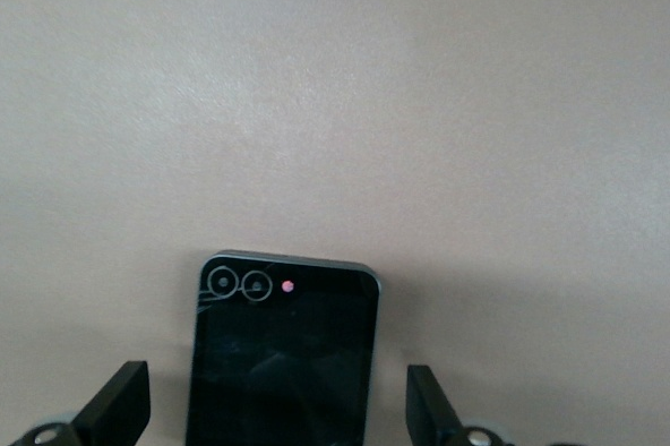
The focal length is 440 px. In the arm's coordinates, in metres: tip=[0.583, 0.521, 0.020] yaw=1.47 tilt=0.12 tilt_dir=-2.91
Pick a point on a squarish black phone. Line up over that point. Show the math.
Squarish black phone: at (283, 361)
Where the gripper would land: (284, 364)
Offset right in the picture ≈ -0.001 m
Offset up in the picture ≈ 0.001 m
Picture right, in the arm's axes = (cos(yaw), sin(yaw)) = (cos(1.47), sin(1.47)) = (0.101, 0.995)
Picture up, in the arm's axes = (-sin(yaw), cos(yaw)) = (-0.995, 0.101)
Move = offset right × picture right + offset up × picture up = -0.001 × (0.101, 0.995) + 0.001 × (-0.995, 0.101) = (-0.001, -0.001) m
New position = tip + move = (0.583, 0.521) + (-0.001, -0.001) = (0.582, 0.520) m
Distance to move = √((-0.001)² + (-0.001)²) = 0.001 m
Lined up before the move (within 0.02 m)? 0.001 < 0.02, so yes
